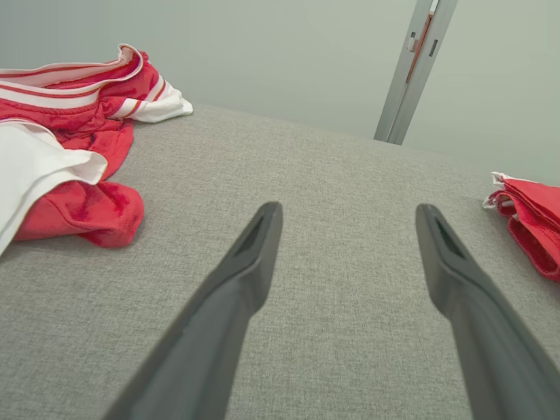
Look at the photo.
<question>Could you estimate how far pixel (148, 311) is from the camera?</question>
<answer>approx. 0.213 m</answer>
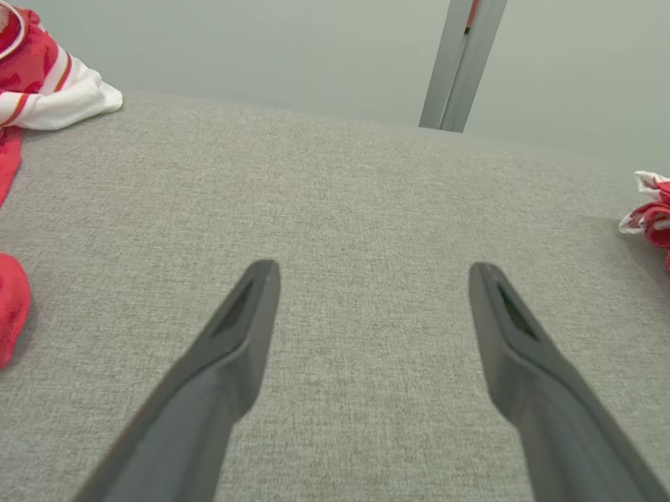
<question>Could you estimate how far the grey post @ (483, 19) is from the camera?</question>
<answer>approx. 0.652 m</answer>
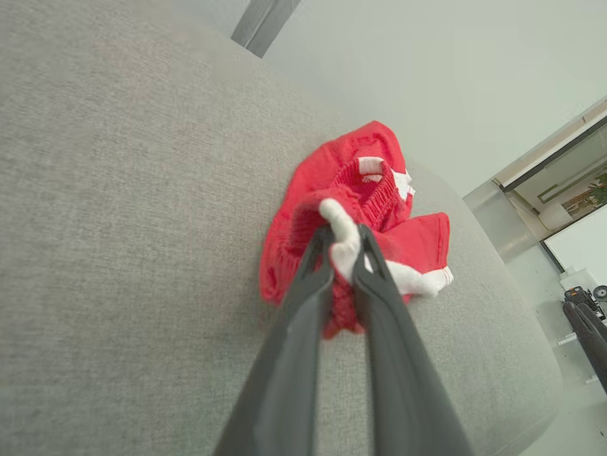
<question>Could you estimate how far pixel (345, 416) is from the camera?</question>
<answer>approx. 0.184 m</answer>
